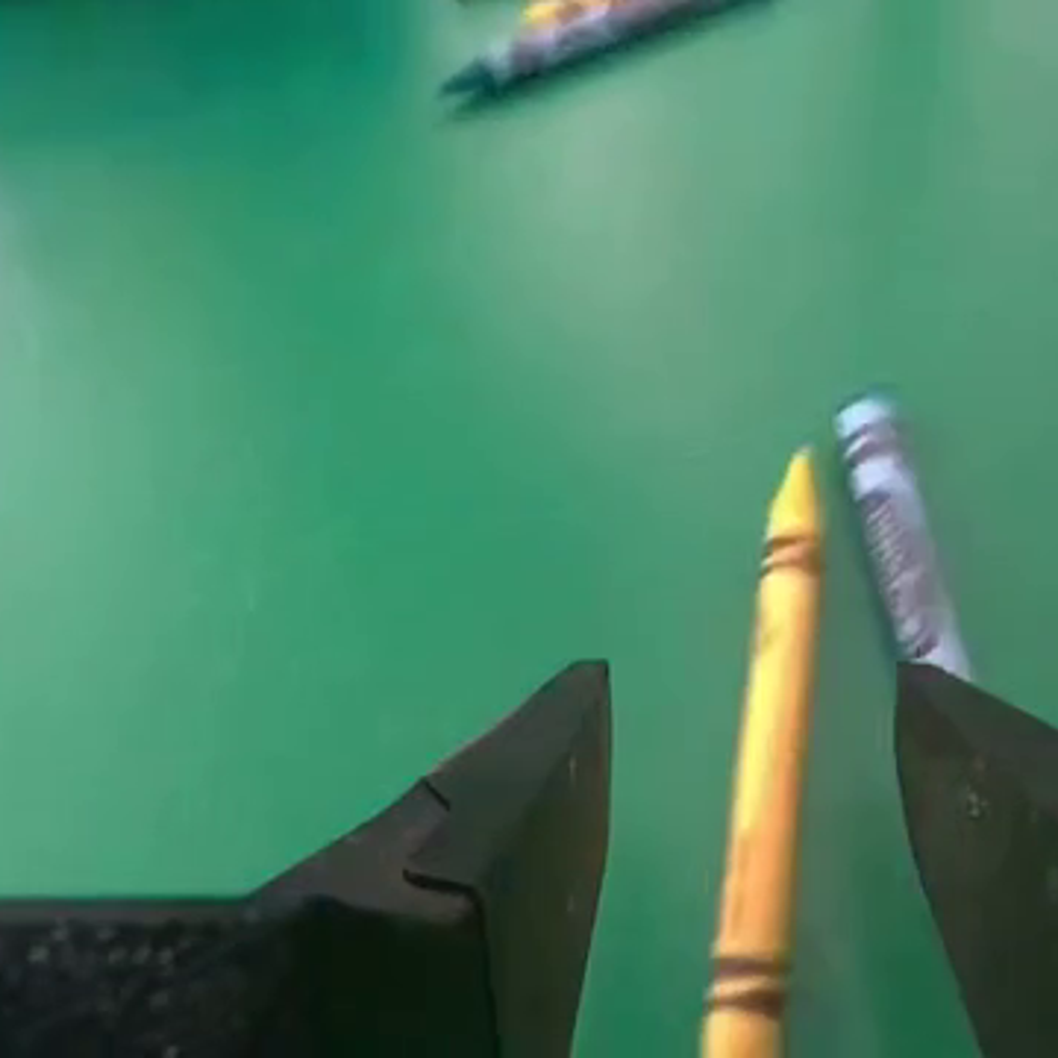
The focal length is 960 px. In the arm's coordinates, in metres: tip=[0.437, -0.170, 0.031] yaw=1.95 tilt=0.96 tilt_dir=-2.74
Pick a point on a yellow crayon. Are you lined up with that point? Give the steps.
Yellow crayon: pixel (765, 739)
Going straight down, the gripper lands at: (752, 768)
Offset right in the image ≈ 0.001 m
Offset up in the image ≈ 0.004 m
Image right, in the arm's axes = (cos(yaw), sin(yaw)) = (cos(1.95), sin(1.95)) = (-0.370, 0.929)
Image up, in the arm's axes = (-sin(yaw), cos(yaw)) = (-0.929, -0.370)
Move = offset right × image right + offset up × image up = 0.001 × (-0.370, 0.929) + 0.004 × (-0.929, -0.370) = (-0.004, -0.001) m
Goal = tip + move = (0.437, -0.170) + (-0.004, -0.001) = (0.433, -0.171) m
Distance to move = √((-0.004)² + (-0.001)²) = 0.004 m
Lined up (within 0.02 m)? 0.004 < 0.02, so yes
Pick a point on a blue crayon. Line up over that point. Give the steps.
Blue crayon: pixel (897, 545)
Going straight down, the gripper lands at: (752, 768)
Offset right in the image ≈ 0.023 m
Offset up in the image ≈ 0.034 m
Image right, in the arm's axes = (cos(yaw), sin(yaw)) = (cos(1.95), sin(1.95)) = (-0.370, 0.929)
Image up, in the arm's axes = (-sin(yaw), cos(yaw)) = (-0.929, -0.370)
Move = offset right × image right + offset up × image up = 0.023 × (-0.370, 0.929) + 0.034 × (-0.929, -0.370) = (-0.040, 0.009) m
Goal = tip + move = (0.437, -0.170) + (-0.040, 0.009) = (0.397, -0.161) m
Distance to move = √((-0.040)² + 0.009²) = 0.041 m
Lined up to begin with (within 0.02 m)? 0.041 ≥ 0.02, so no
